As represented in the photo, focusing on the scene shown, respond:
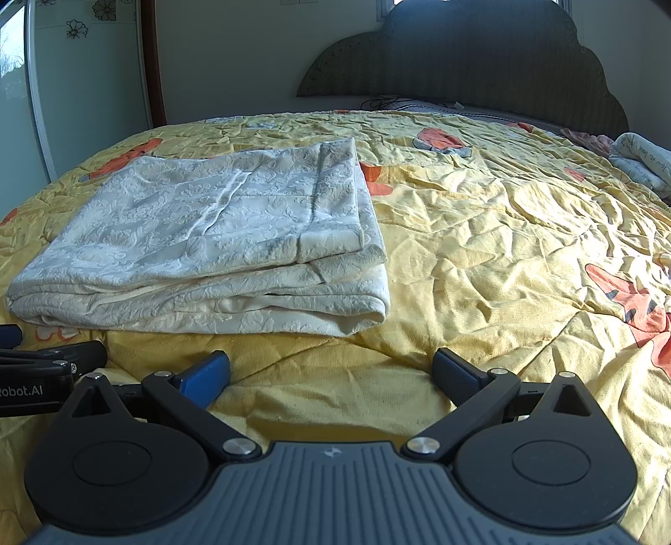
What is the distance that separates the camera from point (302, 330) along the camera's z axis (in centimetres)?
15.6

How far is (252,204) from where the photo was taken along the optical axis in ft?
0.74

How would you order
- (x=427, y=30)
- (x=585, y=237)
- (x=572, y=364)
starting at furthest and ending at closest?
1. (x=427, y=30)
2. (x=585, y=237)
3. (x=572, y=364)

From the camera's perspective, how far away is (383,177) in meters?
0.33

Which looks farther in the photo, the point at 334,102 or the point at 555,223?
the point at 334,102

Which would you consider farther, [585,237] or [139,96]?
[139,96]

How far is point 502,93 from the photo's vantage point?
46.93 inches

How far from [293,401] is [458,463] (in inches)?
3.55

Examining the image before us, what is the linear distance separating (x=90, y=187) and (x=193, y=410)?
49.1cm

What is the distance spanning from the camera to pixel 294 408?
4.92 inches

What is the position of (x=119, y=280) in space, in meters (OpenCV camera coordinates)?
(-0.117, -0.001, 0.144)

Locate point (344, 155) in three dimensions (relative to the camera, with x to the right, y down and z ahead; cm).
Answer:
(1.0, -11.3, 26.4)

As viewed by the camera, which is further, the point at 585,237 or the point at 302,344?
the point at 585,237

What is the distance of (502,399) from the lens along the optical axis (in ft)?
0.24

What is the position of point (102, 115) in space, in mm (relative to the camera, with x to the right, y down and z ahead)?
(-949, -688, 898)

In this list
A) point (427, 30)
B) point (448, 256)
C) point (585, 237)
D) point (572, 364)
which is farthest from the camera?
point (427, 30)

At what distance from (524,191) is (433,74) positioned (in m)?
1.25

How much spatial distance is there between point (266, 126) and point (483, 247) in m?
0.52

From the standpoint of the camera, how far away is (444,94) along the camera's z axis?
123.6cm

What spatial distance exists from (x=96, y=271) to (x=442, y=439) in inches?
7.50

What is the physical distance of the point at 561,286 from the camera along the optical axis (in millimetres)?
181

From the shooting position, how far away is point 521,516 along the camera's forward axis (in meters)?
0.03

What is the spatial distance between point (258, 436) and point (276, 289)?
0.234 ft
